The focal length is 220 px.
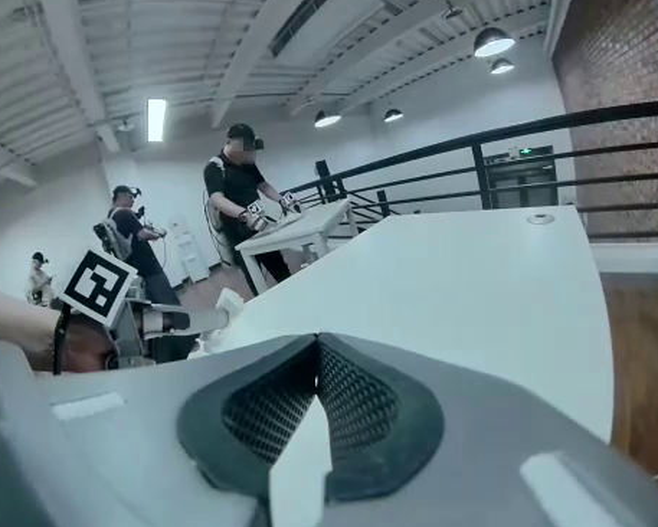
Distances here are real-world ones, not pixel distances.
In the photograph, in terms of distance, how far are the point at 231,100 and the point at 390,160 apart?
2.721 metres

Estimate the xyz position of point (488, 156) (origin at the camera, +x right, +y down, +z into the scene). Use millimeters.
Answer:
(3913, -2446, 4149)

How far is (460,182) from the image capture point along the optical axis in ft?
14.467

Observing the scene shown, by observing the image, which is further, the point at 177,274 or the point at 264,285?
the point at 177,274

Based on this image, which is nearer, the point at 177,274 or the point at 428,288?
the point at 428,288

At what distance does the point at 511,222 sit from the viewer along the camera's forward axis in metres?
0.422

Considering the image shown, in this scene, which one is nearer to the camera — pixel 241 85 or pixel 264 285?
pixel 264 285

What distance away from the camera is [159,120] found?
1.800 metres

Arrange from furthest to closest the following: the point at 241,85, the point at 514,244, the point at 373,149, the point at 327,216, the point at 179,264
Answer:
1. the point at 373,149
2. the point at 179,264
3. the point at 241,85
4. the point at 327,216
5. the point at 514,244

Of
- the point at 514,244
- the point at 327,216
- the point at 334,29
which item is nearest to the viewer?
the point at 514,244

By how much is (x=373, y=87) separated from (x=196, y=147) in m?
4.133

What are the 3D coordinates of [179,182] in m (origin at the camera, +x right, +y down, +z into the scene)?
(-2.621, -1.335, 3.139)

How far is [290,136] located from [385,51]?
2583 millimetres

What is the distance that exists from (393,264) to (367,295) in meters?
0.113

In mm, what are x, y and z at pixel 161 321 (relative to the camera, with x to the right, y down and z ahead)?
(-182, 71, 206)

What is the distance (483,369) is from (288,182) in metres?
4.616

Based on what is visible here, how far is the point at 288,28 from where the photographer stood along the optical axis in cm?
153.4

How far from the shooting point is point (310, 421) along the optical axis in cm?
21.5

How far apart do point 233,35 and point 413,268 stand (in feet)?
9.825

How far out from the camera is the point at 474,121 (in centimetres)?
380.3

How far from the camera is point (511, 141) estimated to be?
3.646m

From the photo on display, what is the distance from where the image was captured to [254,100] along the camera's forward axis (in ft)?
10.739

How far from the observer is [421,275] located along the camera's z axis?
1.298 feet
